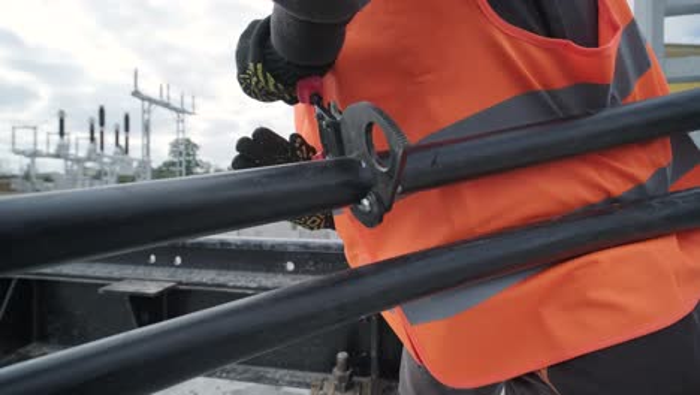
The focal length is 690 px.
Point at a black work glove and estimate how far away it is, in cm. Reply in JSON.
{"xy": [274, 156], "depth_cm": 94.0}
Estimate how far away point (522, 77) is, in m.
0.911
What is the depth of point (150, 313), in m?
1.280
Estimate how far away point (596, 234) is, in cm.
91.2
